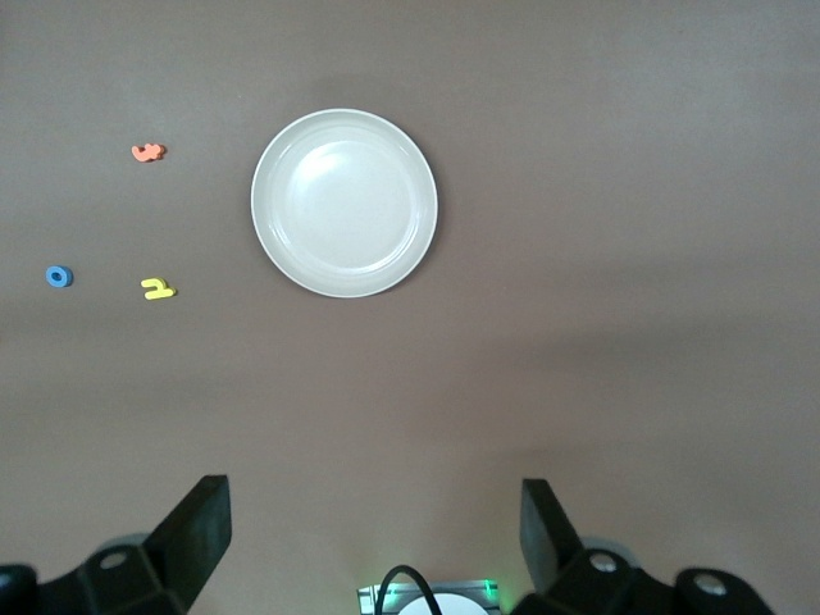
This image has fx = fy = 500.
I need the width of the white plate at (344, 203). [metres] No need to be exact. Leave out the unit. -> 0.20
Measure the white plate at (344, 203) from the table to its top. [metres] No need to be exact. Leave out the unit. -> 0.02
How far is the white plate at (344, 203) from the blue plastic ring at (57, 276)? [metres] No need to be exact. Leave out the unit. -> 0.35
